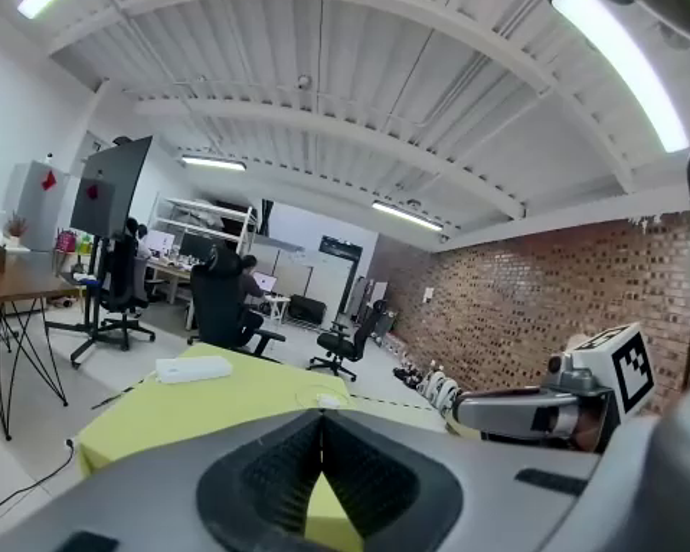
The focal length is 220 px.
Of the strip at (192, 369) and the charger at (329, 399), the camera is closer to the strip.
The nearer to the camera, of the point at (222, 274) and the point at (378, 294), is the point at (222, 274).
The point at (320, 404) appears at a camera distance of 0.59 metres.
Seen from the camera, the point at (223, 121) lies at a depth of 2.51 metres.
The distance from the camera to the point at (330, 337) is 2.54 metres.
